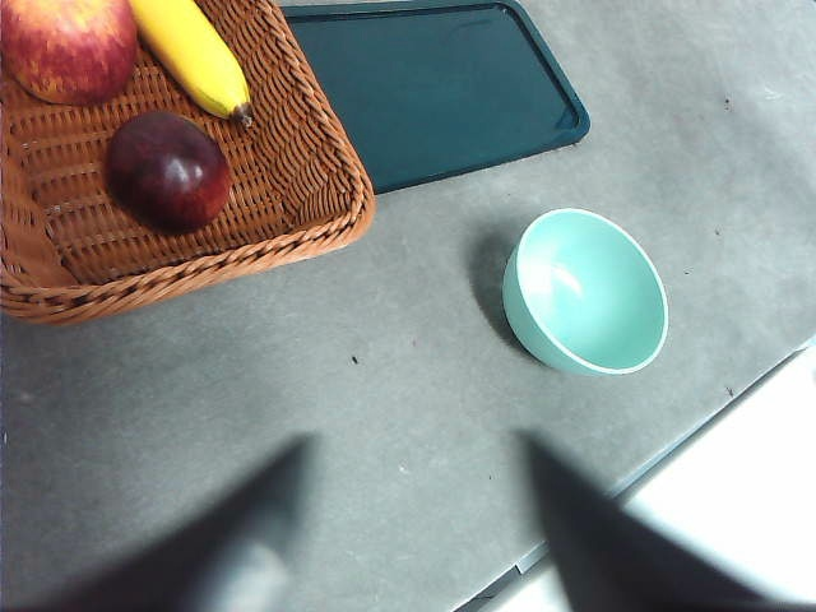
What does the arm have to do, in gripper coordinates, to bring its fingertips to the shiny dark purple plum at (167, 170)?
Left 12.6 centimeters, then up 3.3 centimeters, then forward 19.1 centimeters

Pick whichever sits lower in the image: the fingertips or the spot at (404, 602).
The spot at (404, 602)

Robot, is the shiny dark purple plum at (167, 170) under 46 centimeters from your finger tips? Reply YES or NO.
YES

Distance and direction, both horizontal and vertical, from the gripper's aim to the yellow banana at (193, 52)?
Left 13.3 centimeters, then up 9.1 centimeters

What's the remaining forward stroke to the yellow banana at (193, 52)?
26.6 centimeters

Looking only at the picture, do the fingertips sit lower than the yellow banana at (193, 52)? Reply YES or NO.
YES

